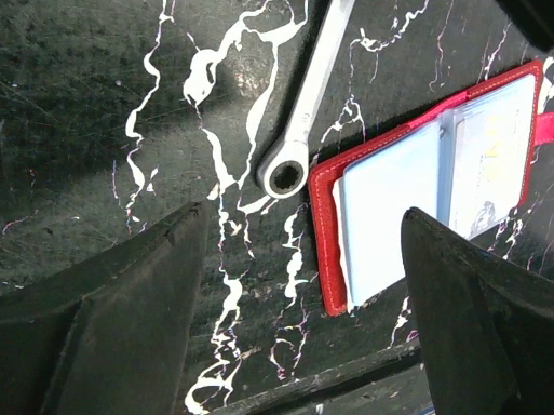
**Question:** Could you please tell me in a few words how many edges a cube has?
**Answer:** Twelve edges.

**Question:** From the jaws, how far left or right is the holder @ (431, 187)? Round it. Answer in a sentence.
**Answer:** With respect to the gripper tips, the lateral displacement of the holder @ (431, 187) is 7 centimeters right.

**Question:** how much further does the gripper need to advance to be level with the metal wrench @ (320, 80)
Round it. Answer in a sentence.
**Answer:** In the gripper's forward direction, the gap from the tips to the metal wrench @ (320, 80) measures 7 centimeters.

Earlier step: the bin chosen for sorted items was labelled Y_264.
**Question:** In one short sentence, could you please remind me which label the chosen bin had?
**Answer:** The chosen bin was labelled Y_264.

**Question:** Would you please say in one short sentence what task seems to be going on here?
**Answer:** The open gripper seems to be reaching towards the items on the surface, perhaps to pick one up.

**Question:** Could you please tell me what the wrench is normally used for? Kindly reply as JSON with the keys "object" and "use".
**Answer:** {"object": "wrench", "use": "tightening or loosening nuts and bolts"}

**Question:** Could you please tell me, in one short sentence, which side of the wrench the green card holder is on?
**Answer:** The card holder is actually red rather than green, and it is to the right of the wrench.

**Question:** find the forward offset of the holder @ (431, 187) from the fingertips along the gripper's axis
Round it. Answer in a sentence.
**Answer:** The along-axis distance from the fingertips to the holder @ (431, 187) works out to 7 centimeters.

